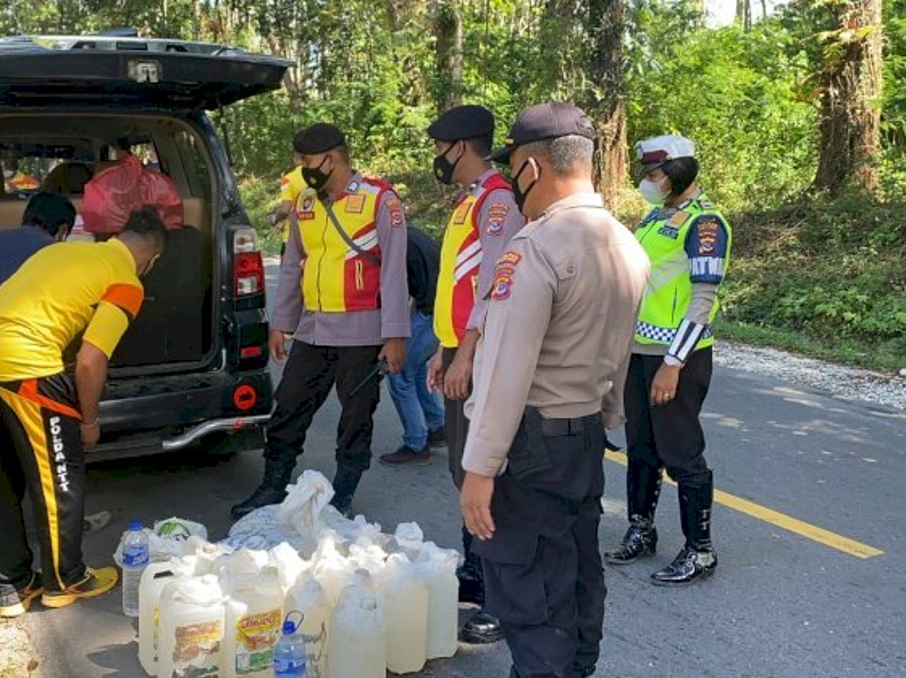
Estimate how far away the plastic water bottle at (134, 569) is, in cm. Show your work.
Edges: (134, 520), (134, 618)
Physical size ≈ 36.3 cm
Size in pixels = 618 - 520 = 98 px
Focal length ≈ 970 px
Distance = focal length * physical size / size in pixels = 970 * 36.3 / 98 = 359.3 cm
